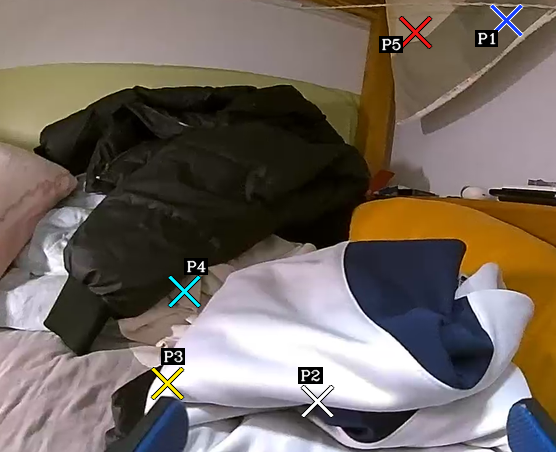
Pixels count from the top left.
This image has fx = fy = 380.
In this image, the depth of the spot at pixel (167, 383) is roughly 16.8 cm.
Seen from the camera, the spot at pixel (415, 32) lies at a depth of 81.1 cm.
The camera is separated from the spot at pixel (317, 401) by 14.8 cm.
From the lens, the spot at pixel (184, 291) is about 51.2 cm away.
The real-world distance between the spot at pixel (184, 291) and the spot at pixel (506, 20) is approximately 71.7 cm.
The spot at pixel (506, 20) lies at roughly 52.9 cm from the camera.
